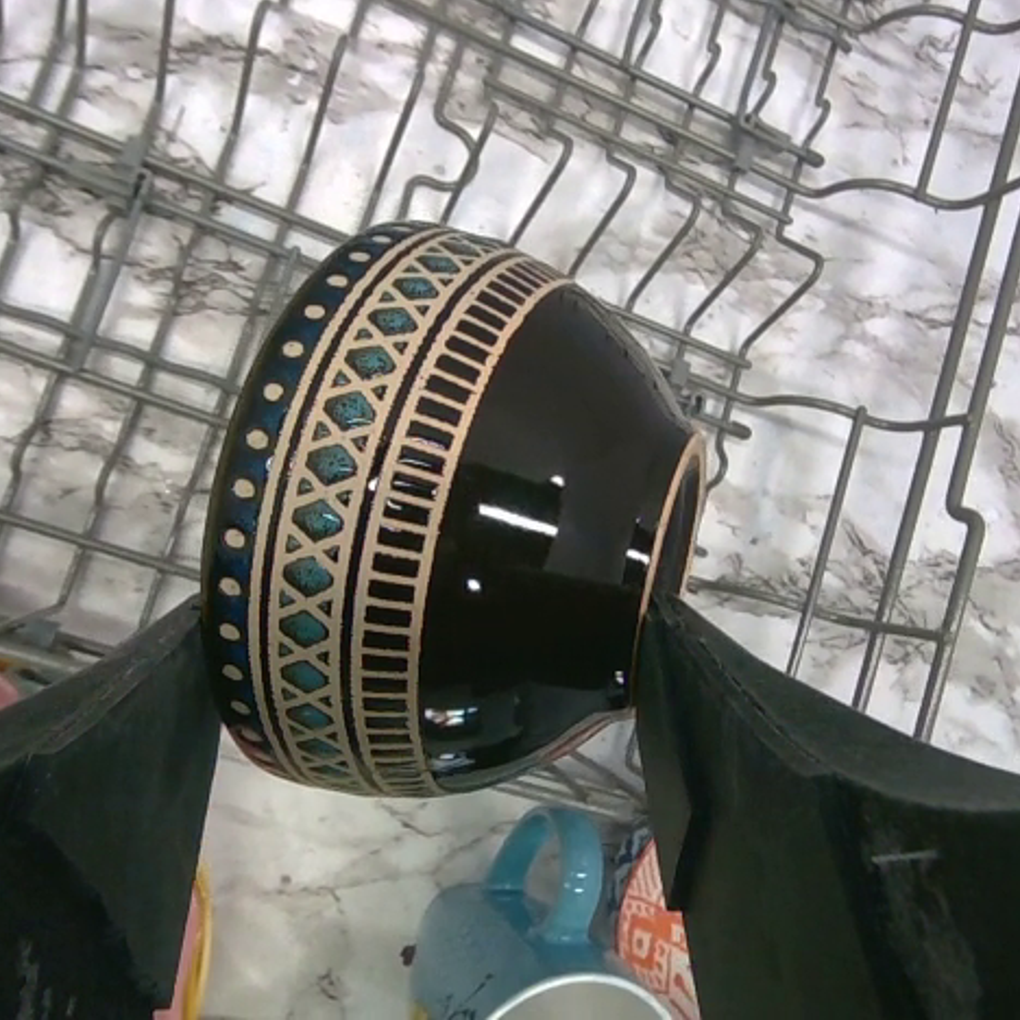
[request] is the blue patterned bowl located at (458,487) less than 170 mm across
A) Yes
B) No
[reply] A
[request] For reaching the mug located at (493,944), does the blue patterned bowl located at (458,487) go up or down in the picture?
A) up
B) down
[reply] B
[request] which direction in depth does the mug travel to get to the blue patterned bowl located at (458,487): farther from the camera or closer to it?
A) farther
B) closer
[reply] B
